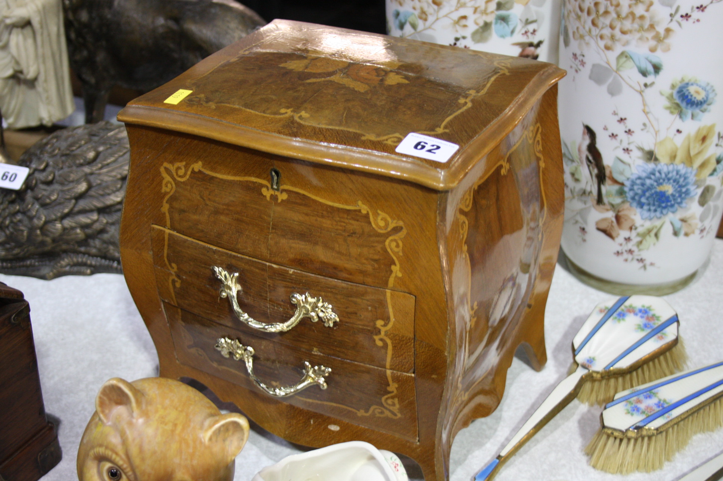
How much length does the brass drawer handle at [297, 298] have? Around 90 millimeters.
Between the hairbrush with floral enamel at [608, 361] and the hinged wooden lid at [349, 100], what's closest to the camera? The hinged wooden lid.
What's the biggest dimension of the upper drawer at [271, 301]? Around 205 millimeters.
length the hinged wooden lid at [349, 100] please Around 328 millimeters.
